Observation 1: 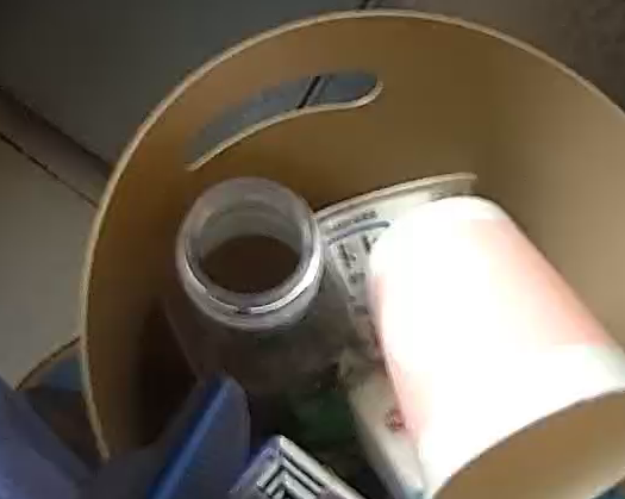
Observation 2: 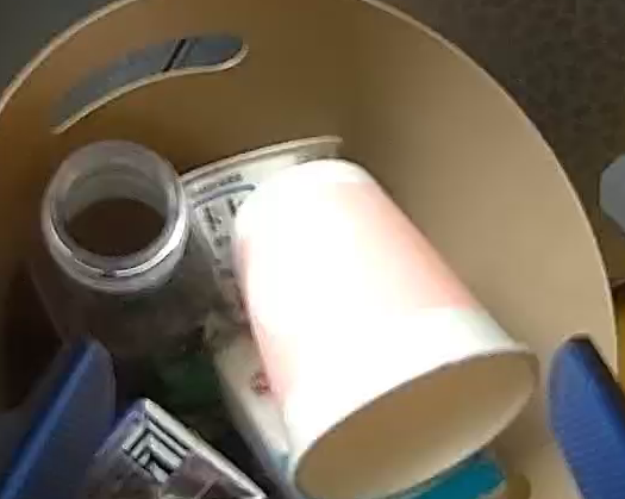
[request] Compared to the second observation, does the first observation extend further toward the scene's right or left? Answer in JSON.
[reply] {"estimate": "left"}
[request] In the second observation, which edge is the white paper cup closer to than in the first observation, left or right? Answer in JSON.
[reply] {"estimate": "left"}
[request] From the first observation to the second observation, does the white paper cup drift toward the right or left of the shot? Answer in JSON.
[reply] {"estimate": "left"}
